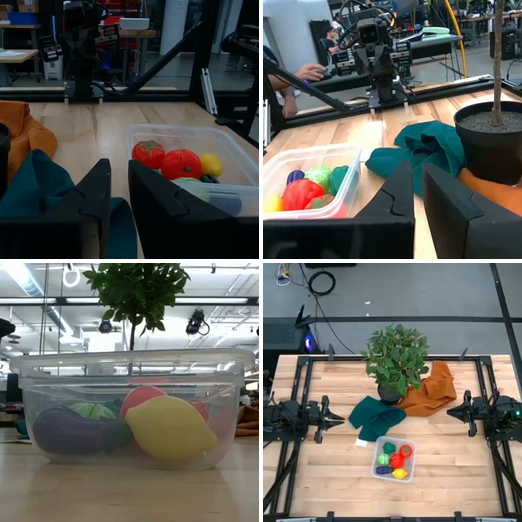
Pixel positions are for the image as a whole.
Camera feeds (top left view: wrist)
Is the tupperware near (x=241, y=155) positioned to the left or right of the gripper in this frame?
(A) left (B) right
(B) right
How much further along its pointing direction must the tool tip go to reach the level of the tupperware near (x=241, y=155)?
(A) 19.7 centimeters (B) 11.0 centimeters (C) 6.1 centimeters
(A) 19.7 centimeters
